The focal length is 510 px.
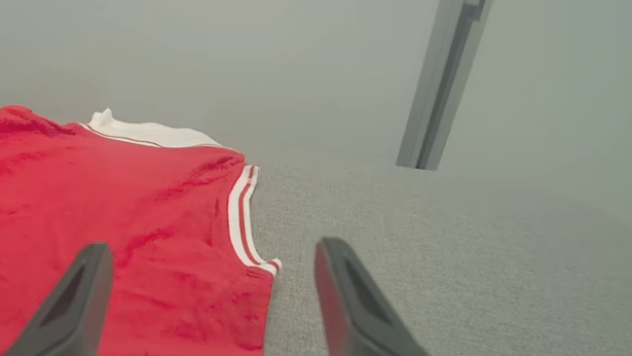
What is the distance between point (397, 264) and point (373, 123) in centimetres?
50.4

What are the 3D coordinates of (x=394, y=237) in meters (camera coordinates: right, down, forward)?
(0.055, 0.044, 0.388)

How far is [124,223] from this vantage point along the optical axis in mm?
311

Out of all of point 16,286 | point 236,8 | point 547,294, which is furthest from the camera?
point 236,8

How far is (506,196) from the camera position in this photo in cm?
51.6

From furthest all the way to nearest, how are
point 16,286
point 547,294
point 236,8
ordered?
point 236,8 → point 547,294 → point 16,286

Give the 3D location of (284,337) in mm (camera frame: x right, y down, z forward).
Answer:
(-17, 85, 268)

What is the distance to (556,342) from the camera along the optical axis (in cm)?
32.2

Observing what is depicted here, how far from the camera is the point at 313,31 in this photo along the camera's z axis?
2.543ft

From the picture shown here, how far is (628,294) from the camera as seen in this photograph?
39.3cm

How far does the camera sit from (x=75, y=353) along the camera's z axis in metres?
0.071

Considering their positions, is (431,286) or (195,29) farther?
(195,29)

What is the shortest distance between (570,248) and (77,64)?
72.8 centimetres

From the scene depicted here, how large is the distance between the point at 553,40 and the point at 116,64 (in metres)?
0.641

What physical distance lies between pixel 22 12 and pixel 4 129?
47.4 centimetres

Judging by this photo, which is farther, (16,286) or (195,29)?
(195,29)

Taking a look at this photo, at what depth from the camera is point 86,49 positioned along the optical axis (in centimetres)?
78.3

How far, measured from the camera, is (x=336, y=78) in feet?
2.642

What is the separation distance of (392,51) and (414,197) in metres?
0.380

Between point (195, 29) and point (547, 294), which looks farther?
point (195, 29)

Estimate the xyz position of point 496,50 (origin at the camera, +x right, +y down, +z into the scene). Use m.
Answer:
(0.247, -0.177, 0.793)

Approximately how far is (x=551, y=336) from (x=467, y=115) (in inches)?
21.60

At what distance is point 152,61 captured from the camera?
791 millimetres
